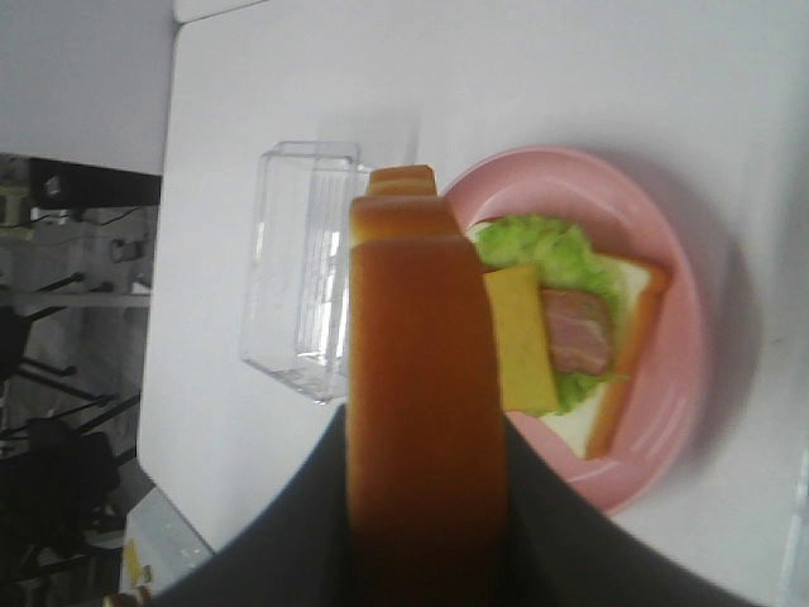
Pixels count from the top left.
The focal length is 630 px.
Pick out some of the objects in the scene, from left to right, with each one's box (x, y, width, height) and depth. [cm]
- clear plastic container: [241, 142, 128, 261], 57.0 cm
- pink plate: [445, 147, 263, 366], 31.3 cm
- green lettuce: [475, 215, 149, 199], 33.3 cm
- yellow cheese slice: [484, 263, 75, 152], 34.0 cm
- meat slice: [541, 288, 72, 86], 32.0 cm
- bread slice: [541, 258, 128, 201], 32.4 cm

